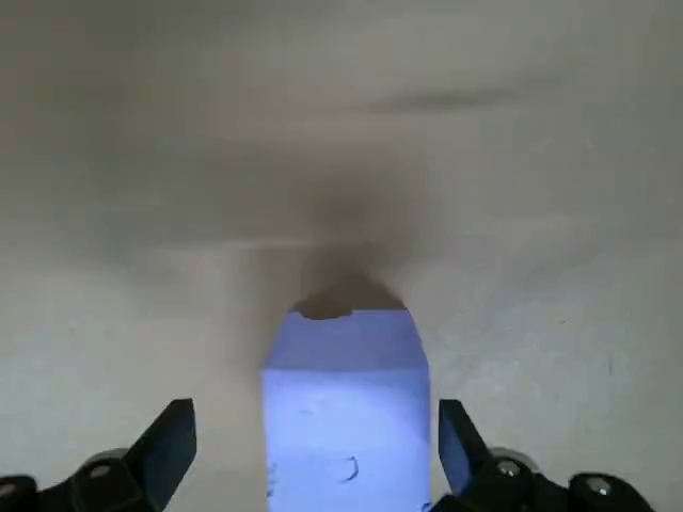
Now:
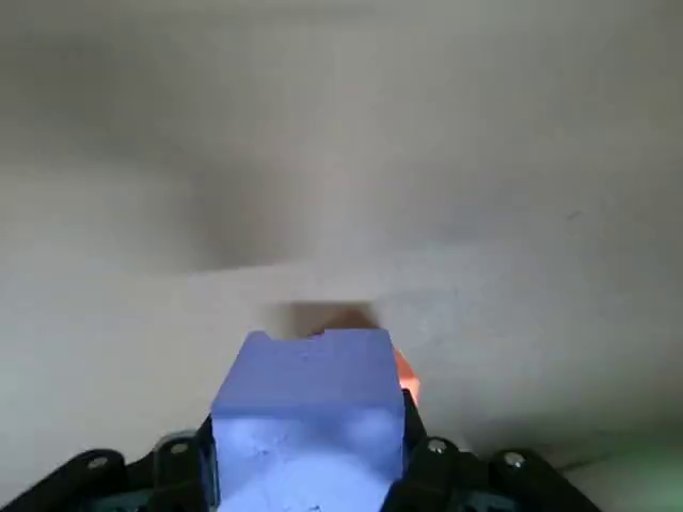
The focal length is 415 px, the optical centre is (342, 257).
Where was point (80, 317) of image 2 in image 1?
[92, 380]
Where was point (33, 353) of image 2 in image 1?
[39, 422]
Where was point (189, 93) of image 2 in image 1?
[225, 86]
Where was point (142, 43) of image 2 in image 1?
[165, 22]
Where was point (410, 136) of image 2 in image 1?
[542, 133]
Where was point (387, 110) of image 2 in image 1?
[508, 96]
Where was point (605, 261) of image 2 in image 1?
out of view
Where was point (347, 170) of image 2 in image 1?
[445, 186]
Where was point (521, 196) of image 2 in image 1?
out of view
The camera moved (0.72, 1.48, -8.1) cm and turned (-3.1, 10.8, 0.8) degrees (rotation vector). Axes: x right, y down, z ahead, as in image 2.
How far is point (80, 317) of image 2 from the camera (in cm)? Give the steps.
Match in image 1: (92, 380)
Lens distortion: small
Without the rotation = (92, 380) rotated by (3.1, -10.8, -0.8) degrees = (-22, 377)
Parallax in x = -22 − 80 = -102 px
Pixels from centre = -22 − 342 = -364 px
Depth = (focal length × move right − pixels from centre × move ahead) / parallax = (415 × 0.72 − (-364) × (-8.1)) / (-102) = (298.8 − 2948.4) / (-102) = -2649.6 / (-102) = 26.0 cm
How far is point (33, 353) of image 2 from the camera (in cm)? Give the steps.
Match in image 1: (39, 422)
Lens distortion: small
Without the rotation = (39, 422) rotated by (3.1, -10.8, -0.8) degrees = (-90, 429)
Parallax in x = -90 − 33 = -123 px
Pixels from centre = -90 − 342 = -432 px
Depth = (focal length × move right − pixels from centre × move ahead) / parallax = (415 × 0.72 − (-432) × (-8.1)) / (-123) = (298.8 − 3499.2) / (-123) = -3200.4 / (-123) = 26.0 cm
